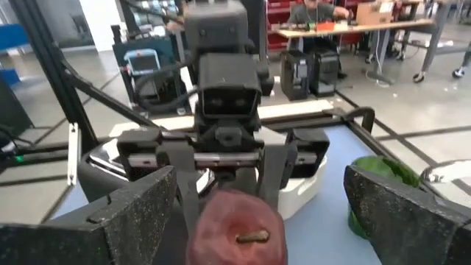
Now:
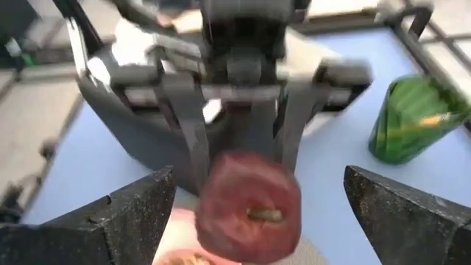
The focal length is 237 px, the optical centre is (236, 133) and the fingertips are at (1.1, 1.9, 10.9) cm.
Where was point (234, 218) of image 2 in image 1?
[224, 239]
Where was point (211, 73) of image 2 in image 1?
[202, 141]
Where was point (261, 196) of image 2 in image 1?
[248, 221]
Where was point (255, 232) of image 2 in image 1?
[244, 253]
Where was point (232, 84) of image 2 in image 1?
[219, 151]
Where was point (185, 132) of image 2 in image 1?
[178, 183]
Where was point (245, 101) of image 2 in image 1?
[230, 167]
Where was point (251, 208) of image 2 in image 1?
[239, 234]
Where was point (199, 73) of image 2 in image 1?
[192, 141]
